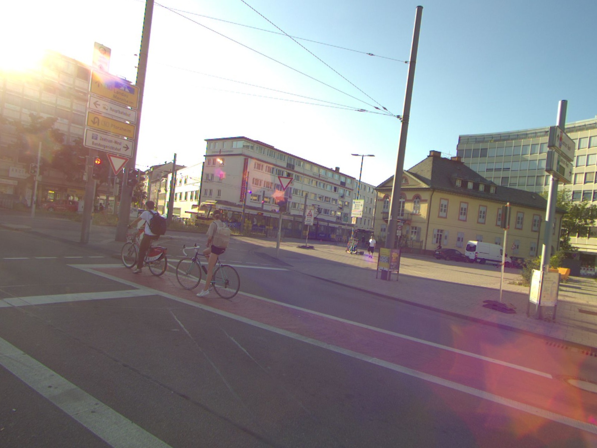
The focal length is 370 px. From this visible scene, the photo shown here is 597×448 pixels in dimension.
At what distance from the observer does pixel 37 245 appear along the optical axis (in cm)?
1195

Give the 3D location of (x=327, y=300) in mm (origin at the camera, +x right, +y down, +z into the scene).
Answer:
(734, 1830, 9109)

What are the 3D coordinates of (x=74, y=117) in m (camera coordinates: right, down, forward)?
(-30.53, -13.98, 51.21)

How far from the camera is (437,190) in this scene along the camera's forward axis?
5016cm

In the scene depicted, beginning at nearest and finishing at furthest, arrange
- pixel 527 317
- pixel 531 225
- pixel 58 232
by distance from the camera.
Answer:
pixel 527 317 < pixel 58 232 < pixel 531 225

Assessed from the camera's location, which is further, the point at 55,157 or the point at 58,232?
the point at 55,157

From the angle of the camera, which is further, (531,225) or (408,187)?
(531,225)

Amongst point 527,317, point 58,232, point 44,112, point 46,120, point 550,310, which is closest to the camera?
point 527,317

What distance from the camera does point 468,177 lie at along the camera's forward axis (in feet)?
177

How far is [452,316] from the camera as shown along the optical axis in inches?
364

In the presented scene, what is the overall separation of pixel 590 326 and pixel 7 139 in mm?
57647

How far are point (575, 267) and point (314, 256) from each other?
31.5 metres

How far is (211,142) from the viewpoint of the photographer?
233 feet

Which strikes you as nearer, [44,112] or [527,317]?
[527,317]

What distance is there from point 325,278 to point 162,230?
626 cm

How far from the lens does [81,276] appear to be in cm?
791

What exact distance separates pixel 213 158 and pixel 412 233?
3912cm

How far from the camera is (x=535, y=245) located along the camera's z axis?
56.4m

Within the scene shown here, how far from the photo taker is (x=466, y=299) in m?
11.8

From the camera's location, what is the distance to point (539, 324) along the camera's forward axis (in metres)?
9.18

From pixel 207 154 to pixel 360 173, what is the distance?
44619 mm

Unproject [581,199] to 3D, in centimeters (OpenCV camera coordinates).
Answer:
(5264, -434, 6735)

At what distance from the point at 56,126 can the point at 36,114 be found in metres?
2.44
